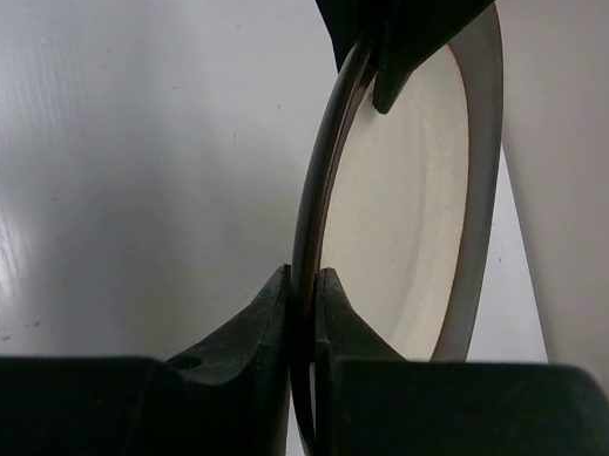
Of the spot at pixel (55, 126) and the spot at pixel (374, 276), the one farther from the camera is the spot at pixel (55, 126).
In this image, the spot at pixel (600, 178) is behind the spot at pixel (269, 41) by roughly 176 millimeters.
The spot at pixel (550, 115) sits 598 millimeters from the camera.
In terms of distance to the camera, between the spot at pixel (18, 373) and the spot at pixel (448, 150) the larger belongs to the spot at pixel (448, 150).
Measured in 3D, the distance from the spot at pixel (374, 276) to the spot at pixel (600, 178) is 516 millimeters.
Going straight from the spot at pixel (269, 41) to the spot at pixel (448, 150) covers 221 millimeters.
